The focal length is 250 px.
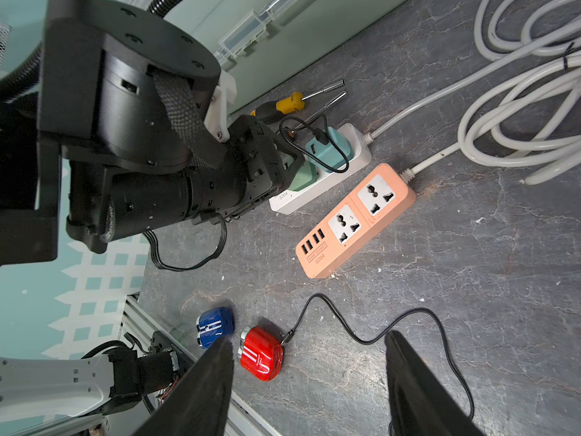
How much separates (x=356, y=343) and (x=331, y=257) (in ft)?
0.331

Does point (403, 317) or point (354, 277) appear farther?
point (354, 277)

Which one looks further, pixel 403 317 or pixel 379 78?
pixel 379 78

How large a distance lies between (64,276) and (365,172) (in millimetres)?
751

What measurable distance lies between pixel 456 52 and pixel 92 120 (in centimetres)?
35.1

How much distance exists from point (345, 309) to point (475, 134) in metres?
0.232

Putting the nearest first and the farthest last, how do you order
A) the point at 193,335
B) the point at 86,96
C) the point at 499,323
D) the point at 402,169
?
the point at 86,96
the point at 499,323
the point at 402,169
the point at 193,335

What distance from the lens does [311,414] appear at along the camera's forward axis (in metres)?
0.330

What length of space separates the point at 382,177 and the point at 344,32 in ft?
0.750

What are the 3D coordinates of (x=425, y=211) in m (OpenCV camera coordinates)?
(0.152, -0.007, 0.276)

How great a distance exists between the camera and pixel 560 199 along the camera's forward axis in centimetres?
20.6

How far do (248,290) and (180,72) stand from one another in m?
0.359

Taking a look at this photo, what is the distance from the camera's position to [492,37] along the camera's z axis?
248mm

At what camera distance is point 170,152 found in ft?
0.518

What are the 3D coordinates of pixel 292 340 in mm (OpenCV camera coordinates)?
(4, 163, 366)

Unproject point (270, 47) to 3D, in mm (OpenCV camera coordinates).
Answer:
(-29, -239, 379)

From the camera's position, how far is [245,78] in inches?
17.13

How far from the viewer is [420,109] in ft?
0.965

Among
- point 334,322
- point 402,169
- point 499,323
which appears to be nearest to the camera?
point 499,323

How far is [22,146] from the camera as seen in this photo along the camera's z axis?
0.143 m

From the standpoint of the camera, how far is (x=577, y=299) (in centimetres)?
19.3

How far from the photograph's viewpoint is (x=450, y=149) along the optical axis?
0.260 meters

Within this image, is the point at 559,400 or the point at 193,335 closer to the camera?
the point at 559,400
